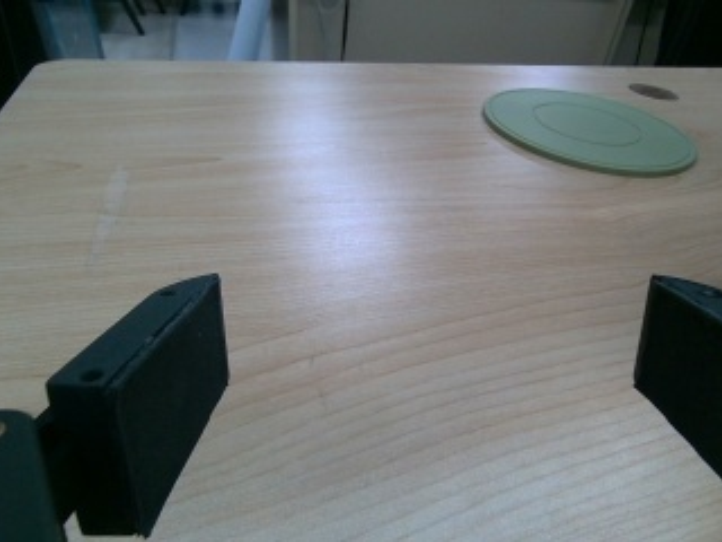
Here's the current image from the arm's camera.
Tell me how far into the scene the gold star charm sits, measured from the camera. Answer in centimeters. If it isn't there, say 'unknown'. unknown
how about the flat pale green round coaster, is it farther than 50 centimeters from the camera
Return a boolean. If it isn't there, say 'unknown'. False
